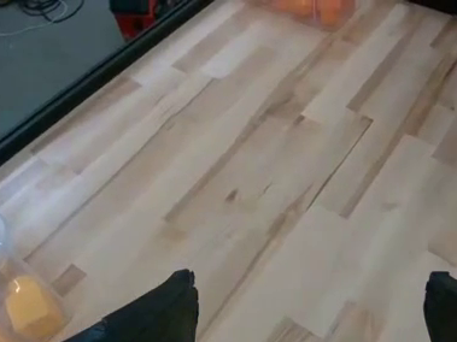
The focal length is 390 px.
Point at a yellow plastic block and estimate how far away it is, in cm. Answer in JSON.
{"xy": [34, 308], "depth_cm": 35.7}
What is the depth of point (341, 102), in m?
0.530
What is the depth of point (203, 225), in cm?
43.7
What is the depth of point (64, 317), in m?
0.386
